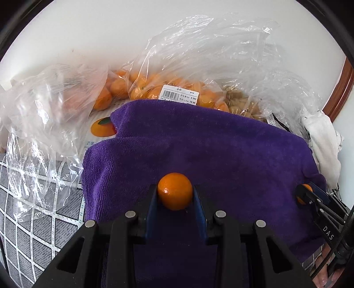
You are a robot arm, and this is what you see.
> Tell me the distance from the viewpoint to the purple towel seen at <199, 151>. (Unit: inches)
Approximately 6.4 in
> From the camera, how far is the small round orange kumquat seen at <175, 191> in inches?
Approximately 4.1 in
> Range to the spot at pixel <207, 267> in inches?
Approximately 3.6 in
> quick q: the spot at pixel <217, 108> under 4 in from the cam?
No
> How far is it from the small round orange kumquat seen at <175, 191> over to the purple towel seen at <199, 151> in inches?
Approximately 2.9 in
